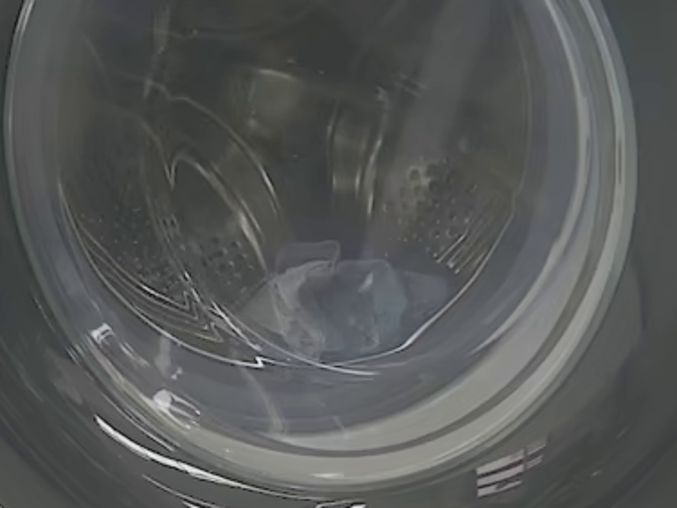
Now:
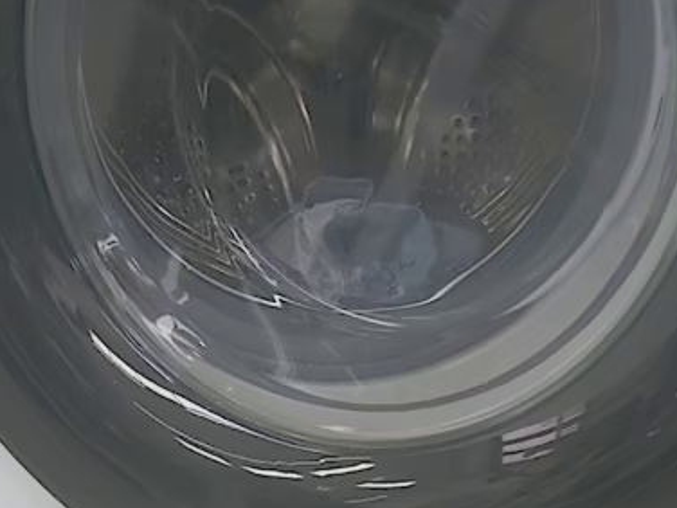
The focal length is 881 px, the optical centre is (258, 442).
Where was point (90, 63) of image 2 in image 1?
[65, 167]
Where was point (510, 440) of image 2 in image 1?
[484, 473]
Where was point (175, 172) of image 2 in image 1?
[153, 254]
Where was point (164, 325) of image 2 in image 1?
[161, 399]
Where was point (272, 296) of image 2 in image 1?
[257, 359]
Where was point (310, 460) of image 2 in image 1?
[307, 507]
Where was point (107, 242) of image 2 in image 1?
[100, 331]
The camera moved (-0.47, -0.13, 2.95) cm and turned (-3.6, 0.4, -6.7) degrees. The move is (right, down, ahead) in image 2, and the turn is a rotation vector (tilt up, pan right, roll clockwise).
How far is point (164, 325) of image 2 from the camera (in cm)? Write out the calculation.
In image 1: (161, 399)
Lens distortion: small
Without the rotation = (161, 399) rotated by (3.6, -0.4, 6.7) degrees = (163, 332)
Parallax in y = 332 - 325 = 7 px, too small to triangulate
Estimated depth ~ 47.4 cm
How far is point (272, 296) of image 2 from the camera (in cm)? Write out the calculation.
In image 1: (257, 359)
Lens distortion: small
Without the rotation = (257, 359) rotated by (3.6, -0.4, 6.7) degrees = (264, 303)
Parallax in x = 264 - 272 = -8 px, too small to triangulate
Estimated depth ~ 49.9 cm
